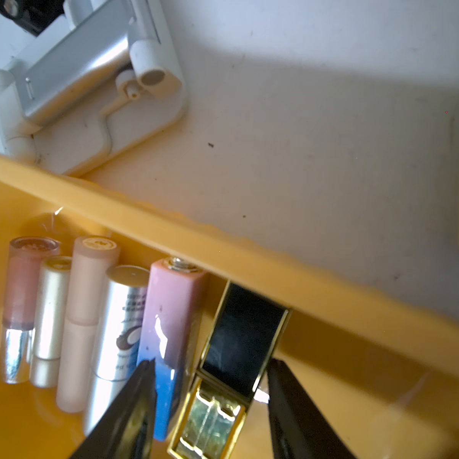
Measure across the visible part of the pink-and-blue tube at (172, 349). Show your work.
Real span: about 2.3 cm
Edge pixels: (139, 344), (192, 353)
Span in the image = sqrt((192 - 139)^2 + (353 - 344)^2) = 54 px
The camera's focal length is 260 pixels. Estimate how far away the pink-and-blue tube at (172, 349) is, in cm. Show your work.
Distance = focal length * real span / span in the image = 260 * 2.3 / 54 = 11.1 cm
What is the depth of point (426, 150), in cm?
8.5
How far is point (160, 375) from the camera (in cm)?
10.5
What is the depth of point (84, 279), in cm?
11.8
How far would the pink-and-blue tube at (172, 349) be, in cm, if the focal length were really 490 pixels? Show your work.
Distance = focal length * real span / span in the image = 490 * 2.3 / 54 = 20.9 cm
